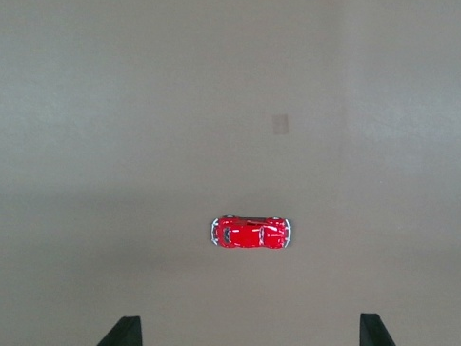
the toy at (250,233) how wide about 0.043 meters
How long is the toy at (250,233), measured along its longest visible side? about 0.118 meters
